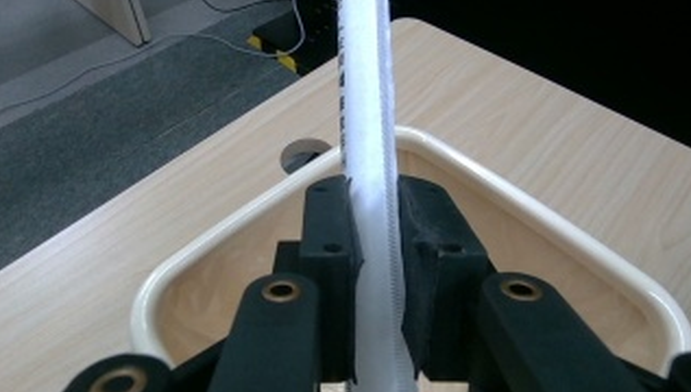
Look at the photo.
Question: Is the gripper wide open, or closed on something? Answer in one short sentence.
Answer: The gripper is closed on a long white object.

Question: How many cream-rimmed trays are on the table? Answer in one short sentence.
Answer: There is one cream-rimmed tray on the table.

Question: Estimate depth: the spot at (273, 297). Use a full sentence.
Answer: From the lens, the spot at (273, 297) is about 6.9 cm away.

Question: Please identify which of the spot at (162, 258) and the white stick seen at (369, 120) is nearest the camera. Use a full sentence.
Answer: From the camera's viewpoint, the closer of the spot at (162, 258) and the white stick seen at (369, 120) is the white stick seen at (369, 120).

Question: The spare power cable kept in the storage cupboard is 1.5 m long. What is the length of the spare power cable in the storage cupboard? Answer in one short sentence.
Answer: The spare power cable is 1.5 m long.

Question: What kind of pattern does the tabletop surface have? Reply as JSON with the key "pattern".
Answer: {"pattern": "wood grain"}

